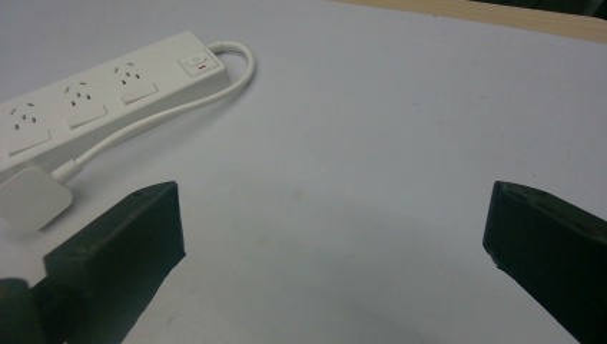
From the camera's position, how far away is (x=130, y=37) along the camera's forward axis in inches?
14.51

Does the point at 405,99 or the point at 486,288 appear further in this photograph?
the point at 405,99

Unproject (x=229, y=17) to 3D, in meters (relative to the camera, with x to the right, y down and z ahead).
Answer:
(-0.089, -0.189, 0.378)

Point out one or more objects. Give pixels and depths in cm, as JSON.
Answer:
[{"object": "strip", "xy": [92, 108], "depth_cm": 25.8}]

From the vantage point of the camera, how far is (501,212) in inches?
3.29

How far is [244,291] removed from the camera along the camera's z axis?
185mm

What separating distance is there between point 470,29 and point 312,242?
288 mm

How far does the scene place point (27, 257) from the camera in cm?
20.9

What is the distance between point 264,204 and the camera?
0.22 metres

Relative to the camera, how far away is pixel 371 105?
27.0cm

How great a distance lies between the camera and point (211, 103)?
0.28m

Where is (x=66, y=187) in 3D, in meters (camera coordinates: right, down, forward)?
(-0.168, 0.010, 0.219)

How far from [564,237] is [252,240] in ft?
0.55

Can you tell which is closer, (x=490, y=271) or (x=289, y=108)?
(x=490, y=271)

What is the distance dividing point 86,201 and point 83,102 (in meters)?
0.09

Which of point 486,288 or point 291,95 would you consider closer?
point 486,288

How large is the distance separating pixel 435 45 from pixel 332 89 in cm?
12.3

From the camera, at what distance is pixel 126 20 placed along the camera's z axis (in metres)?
0.40
